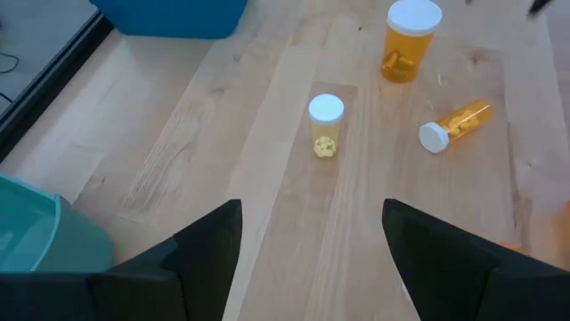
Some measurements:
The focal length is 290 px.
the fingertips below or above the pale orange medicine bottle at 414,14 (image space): below
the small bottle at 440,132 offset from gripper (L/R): right: 4.6 in
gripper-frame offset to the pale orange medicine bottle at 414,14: right: 4.0 in / up: 3.6 in / forward: 7.3 in
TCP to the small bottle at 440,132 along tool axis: 5.3 in
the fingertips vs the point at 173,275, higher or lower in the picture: higher
